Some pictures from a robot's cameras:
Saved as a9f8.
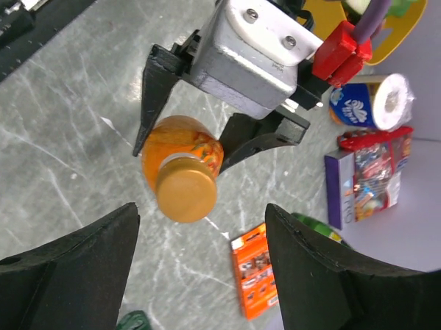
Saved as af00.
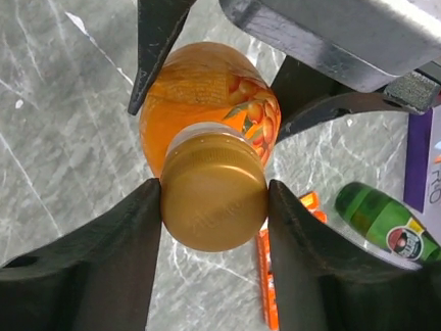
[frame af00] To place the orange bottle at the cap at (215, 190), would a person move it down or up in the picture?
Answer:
down
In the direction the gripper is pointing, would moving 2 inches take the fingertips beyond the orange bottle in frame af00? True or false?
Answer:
True.
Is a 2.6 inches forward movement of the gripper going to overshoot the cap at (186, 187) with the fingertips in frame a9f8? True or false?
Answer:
True.
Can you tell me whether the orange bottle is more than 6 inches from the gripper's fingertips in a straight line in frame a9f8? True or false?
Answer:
False.
